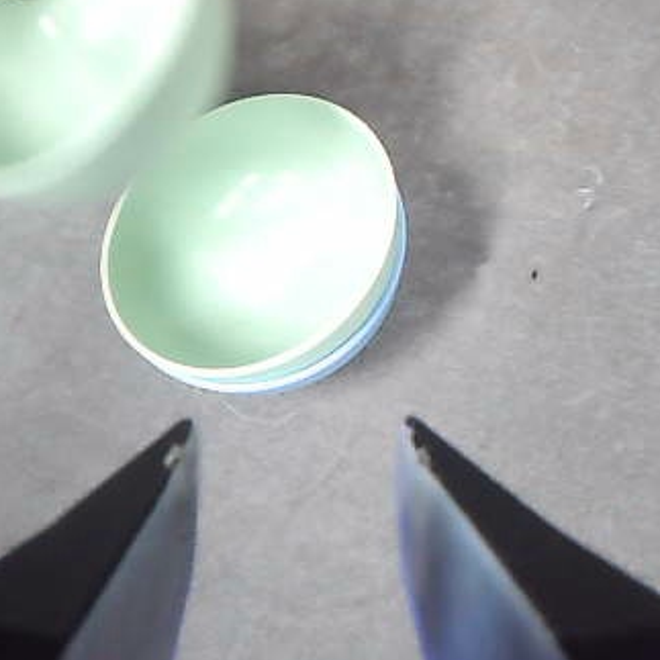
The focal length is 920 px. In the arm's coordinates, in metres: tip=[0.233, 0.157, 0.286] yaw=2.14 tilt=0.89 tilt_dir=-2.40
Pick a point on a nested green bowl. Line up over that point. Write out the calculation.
Nested green bowl: pixel (246, 238)
Spot straight below the gripper: (435, 653)
Error right in the image ≈ -0.074 m
Error up in the image ≈ 0.178 m
Image right, in the arm's axes = (cos(yaw), sin(yaw)) = (cos(2.14), sin(2.14)) = (-0.539, 0.842)
Image up, in the arm's axes = (-sin(yaw), cos(yaw)) = (-0.842, -0.539)
Move = error right * image right + error up * image up = -0.074 * (-0.539, 0.842) + 0.178 * (-0.842, -0.539) = (-0.110, -0.158) m
New position = tip + move = (0.233, 0.157) + (-0.110, -0.158) = (0.123, -0.001) m
Length of the move = sqrt((-0.110)^2 + (-0.158)^2) = 0.193 m
Lined up before moving (within 0.02 m)? 0.193 >= 0.02, so no
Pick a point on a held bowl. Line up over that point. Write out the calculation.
Held bowl: pixel (70, 31)
Spot straight below the gripper: (435, 653)
Error right in the image ≈ -0.159 m
Error up in the image ≈ 0.286 m
Image right, in the arm's axes = (cos(yaw), sin(yaw)) = (cos(2.14), sin(2.14)) = (-0.539, 0.842)
Image up, in the arm's axes = (-sin(yaw), cos(yaw)) = (-0.842, -0.539)
Move = error right * image right + error up * image up = -0.159 * (-0.539, 0.842) + 0.286 * (-0.842, -0.539) = (-0.155, -0.288) m
New position = tip + move = (0.233, 0.157) + (-0.155, -0.288) = (0.078, -0.131) m
Length of the move = sqrt((-0.155)^2 + (-0.288)^2) = 0.327 m
Lined up before moving (within 0.02 m)? 0.327 >= 0.02, so no
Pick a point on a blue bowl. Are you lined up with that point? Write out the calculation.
Blue bowl: pixel (376, 317)
Spot straight below the gripper: (435, 653)
Error right in the image ≈ -0.011 m
Error up in the image ≈ 0.121 m
Image right, in the arm's axes = (cos(yaw), sin(yaw)) = (cos(2.14), sin(2.14)) = (-0.539, 0.842)
Image up, in the arm's axes = (-sin(yaw), cos(yaw)) = (-0.842, -0.539)
Move = error right * image right + error up * image up = -0.011 * (-0.539, 0.842) + 0.121 * (-0.842, -0.539) = (-0.096, -0.074) m
New position = tip + move = (0.233, 0.157) + (-0.096, -0.074) = (0.137, 0.083) m
Length of the move = sqrt((-0.096)^2 + (-0.074)^2) = 0.121 m
Lined up (within 0.02 m)? 0.121 >= 0.02, so no
